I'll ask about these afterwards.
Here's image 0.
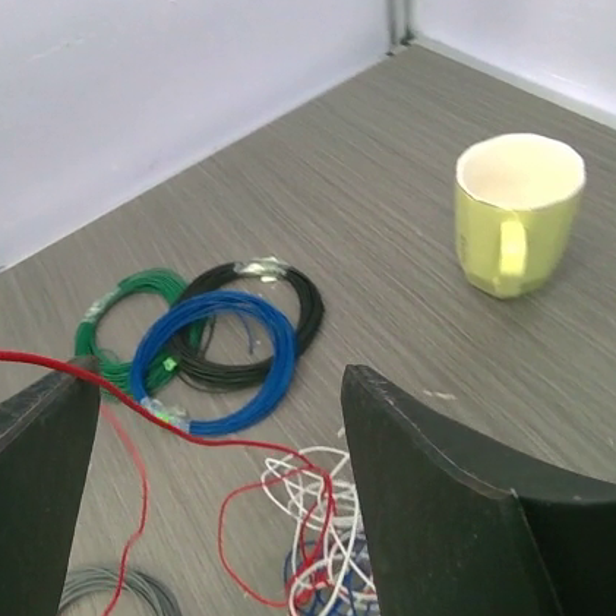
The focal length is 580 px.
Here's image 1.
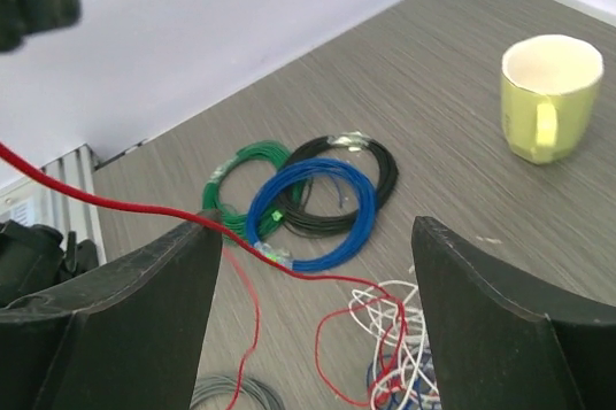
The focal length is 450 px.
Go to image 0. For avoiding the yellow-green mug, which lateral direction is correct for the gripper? Left.
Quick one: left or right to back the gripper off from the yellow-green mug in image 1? Left.
